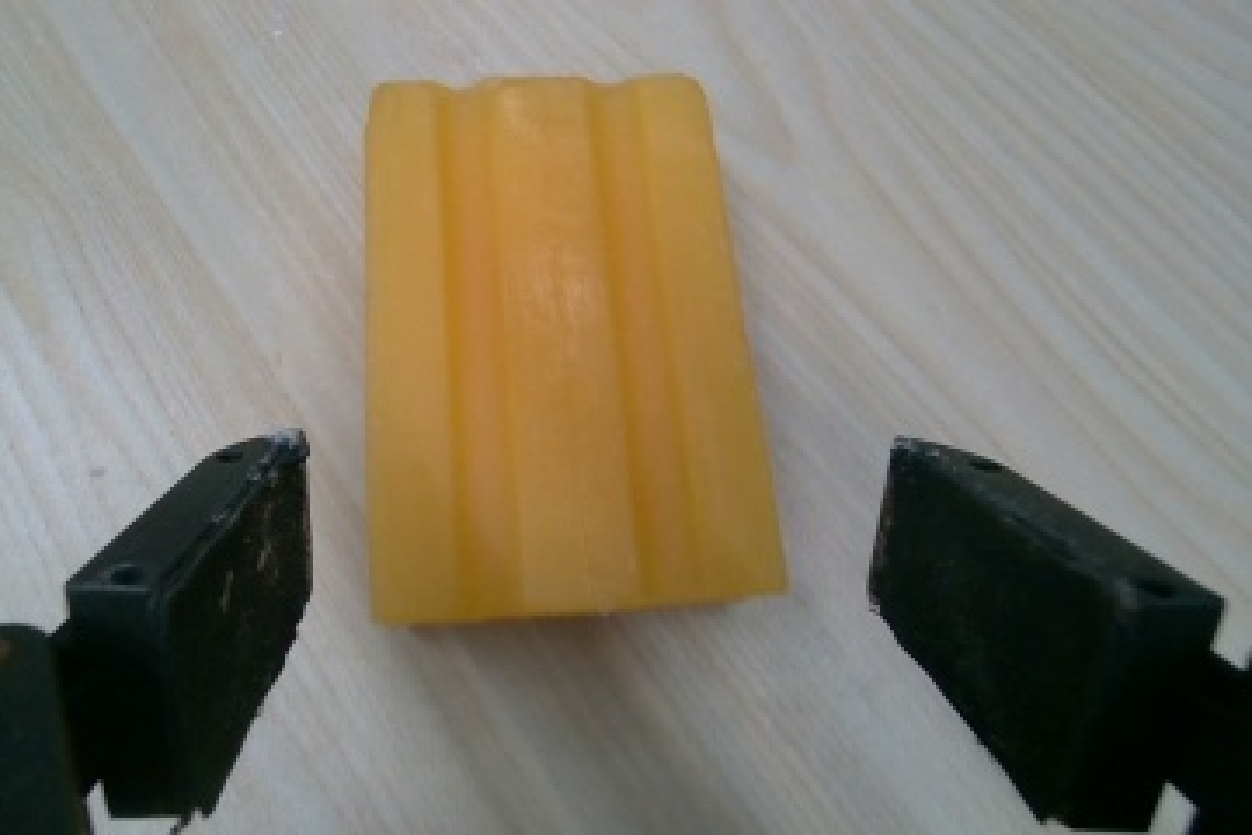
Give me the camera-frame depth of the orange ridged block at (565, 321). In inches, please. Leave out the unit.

5.5

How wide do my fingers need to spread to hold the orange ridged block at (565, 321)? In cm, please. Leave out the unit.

7.0

